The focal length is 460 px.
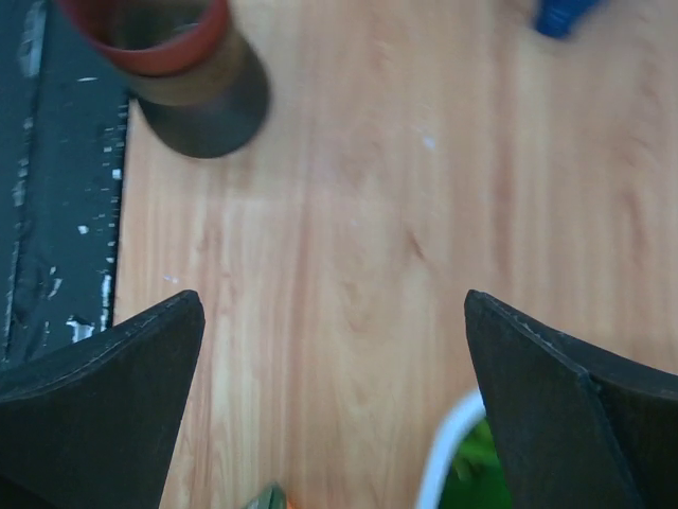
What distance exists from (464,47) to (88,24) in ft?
0.819

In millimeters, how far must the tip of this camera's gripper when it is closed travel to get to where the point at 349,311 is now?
166

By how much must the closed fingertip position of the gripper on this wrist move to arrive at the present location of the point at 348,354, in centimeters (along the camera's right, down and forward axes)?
(1.2, 5.1, 16.2)

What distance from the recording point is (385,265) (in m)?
0.317

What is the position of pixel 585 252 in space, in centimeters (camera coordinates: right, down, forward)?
(17.6, -0.1, 32.4)

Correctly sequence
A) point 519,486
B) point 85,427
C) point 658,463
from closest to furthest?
point 658,463 < point 85,427 < point 519,486

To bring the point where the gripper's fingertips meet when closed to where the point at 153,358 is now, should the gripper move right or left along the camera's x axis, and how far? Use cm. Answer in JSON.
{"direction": "left", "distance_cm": 4.0}

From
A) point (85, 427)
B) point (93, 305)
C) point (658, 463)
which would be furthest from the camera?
point (93, 305)

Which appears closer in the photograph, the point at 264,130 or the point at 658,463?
the point at 658,463

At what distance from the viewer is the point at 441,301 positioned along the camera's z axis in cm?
31.7

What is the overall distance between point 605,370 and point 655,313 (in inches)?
11.74

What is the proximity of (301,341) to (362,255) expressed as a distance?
0.073 meters

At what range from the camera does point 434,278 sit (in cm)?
31.8

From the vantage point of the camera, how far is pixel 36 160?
12.14 inches

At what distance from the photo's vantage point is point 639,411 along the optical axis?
0.067 m

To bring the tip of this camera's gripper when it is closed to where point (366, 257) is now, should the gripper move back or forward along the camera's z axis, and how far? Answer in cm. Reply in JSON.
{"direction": "forward", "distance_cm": 16.8}

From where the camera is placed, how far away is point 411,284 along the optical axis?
317mm

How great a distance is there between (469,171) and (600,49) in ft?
0.453

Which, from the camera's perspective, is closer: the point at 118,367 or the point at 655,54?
the point at 118,367

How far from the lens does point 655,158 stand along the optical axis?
331 millimetres

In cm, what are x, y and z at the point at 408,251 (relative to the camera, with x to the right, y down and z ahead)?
(4.8, -0.2, 31.9)

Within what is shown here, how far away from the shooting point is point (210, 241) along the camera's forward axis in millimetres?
314

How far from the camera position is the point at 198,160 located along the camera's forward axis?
0.317m

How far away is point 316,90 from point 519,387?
26.8 centimetres

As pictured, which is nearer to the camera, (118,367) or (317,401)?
(118,367)

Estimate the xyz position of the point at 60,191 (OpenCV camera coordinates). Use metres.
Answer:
(-0.191, -0.043, 0.308)

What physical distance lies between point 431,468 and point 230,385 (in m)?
0.144
